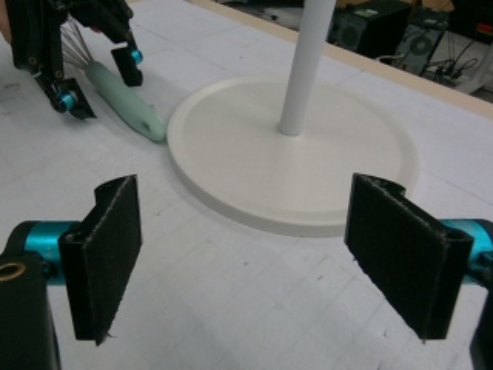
How far is the pale green handle near <136, 111> from where the picture was taken (m)?
Answer:
0.293 m
Can you tell whether the pale green handle near <136, 111> is broader than 0.04 m?
Answer:
No
